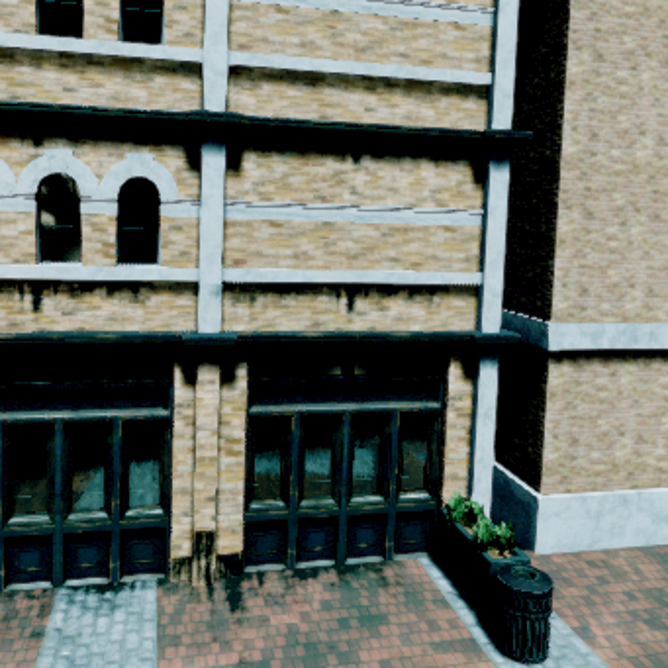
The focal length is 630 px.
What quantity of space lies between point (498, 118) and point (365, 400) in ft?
14.5

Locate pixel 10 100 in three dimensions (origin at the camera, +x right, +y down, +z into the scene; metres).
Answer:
(-3.86, -2.78, 6.92)

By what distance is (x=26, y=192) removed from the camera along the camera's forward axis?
7.31m

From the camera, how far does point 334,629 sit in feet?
26.6

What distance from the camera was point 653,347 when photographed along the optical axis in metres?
10.1

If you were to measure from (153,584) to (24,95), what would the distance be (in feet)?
21.5

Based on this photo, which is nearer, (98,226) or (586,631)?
(98,226)

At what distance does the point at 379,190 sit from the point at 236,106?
2.25 meters

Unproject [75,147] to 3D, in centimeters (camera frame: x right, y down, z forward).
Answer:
(-325, -234, 740)

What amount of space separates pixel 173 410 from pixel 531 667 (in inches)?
204

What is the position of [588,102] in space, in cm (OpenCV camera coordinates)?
(372, -344, 917)

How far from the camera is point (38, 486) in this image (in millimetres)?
8372

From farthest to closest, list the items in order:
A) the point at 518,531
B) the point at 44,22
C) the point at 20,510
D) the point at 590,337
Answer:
the point at 518,531 → the point at 590,337 → the point at 20,510 → the point at 44,22

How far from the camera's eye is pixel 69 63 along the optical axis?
7.19 m

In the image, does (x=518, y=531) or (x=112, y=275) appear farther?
(x=518, y=531)

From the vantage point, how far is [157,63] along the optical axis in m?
7.46

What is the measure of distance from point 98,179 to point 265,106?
92.3 inches

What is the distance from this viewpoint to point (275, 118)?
7776 millimetres

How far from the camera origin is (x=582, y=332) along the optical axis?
382 inches

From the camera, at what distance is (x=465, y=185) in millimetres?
8853

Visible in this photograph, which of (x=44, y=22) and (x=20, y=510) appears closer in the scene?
(x=44, y=22)

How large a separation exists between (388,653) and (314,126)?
6413mm

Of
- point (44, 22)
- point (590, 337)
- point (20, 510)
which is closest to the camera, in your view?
point (44, 22)
